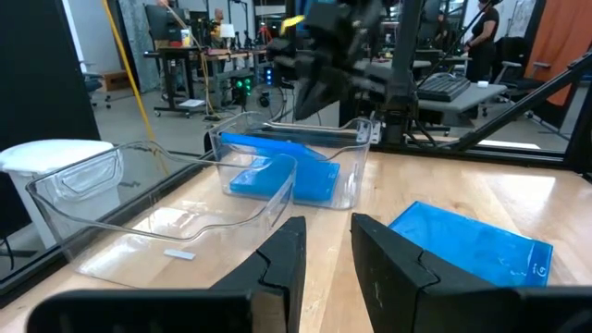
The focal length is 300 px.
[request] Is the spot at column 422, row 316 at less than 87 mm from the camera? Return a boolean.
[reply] true
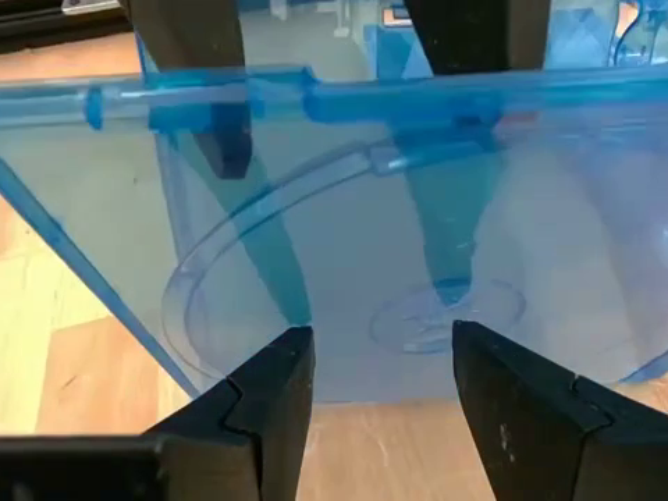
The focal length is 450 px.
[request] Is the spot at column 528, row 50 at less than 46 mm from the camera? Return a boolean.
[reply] false
